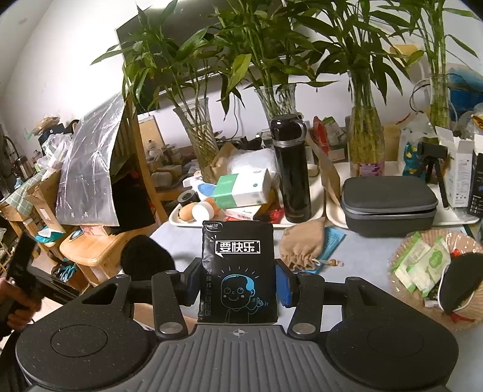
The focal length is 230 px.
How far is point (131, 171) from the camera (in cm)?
84.4
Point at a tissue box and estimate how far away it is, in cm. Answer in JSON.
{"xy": [241, 190], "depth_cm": 53.1}
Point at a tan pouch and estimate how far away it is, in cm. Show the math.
Location: (302, 244)
Opposite edges: (279, 243), (324, 243)
Size in pixels = 324 - 279 = 45 px
Physical size ≈ 9.0 cm
Distance from the camera = focal length * physical size / size in pixels = 230 * 9.0 / 45 = 46.0 cm
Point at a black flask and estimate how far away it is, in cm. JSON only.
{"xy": [291, 169], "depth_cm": 44.4}
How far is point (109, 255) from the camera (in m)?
0.680
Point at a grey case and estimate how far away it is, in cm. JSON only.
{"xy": [389, 199], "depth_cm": 36.8}
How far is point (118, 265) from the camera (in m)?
0.726
